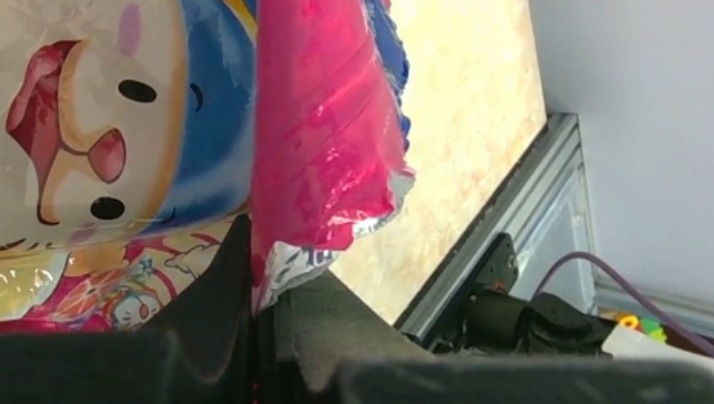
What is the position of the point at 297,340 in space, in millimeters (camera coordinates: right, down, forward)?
(-7, 16, 80)

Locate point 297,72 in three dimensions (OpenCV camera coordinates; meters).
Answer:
(-0.009, -0.019, 0.099)

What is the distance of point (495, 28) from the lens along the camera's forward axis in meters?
0.682

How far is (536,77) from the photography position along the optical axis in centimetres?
77.9

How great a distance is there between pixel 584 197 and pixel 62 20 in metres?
0.896

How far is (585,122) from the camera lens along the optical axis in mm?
886

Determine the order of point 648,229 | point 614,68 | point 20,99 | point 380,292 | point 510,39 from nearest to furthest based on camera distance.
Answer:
point 20,99 → point 380,292 → point 510,39 → point 614,68 → point 648,229

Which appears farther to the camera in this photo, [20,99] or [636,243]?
[636,243]

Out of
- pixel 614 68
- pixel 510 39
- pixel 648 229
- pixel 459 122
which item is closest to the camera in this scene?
pixel 459 122

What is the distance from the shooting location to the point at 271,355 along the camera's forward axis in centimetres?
8.1

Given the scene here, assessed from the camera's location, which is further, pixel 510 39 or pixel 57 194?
pixel 510 39

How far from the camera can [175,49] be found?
137 millimetres

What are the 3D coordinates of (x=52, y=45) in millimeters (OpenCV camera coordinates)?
(-65, -33, 132)

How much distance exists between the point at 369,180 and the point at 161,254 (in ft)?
0.197

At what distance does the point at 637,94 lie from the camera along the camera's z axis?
821 mm

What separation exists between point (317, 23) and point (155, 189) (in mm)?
61

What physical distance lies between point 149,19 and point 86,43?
1.4 cm

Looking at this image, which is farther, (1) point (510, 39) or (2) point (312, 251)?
(1) point (510, 39)

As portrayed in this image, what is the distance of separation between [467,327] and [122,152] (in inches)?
23.74

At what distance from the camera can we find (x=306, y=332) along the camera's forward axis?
0.271 feet

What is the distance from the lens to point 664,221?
3.023ft

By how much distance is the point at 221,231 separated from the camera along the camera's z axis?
0.472 feet

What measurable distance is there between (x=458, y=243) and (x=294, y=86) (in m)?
0.614
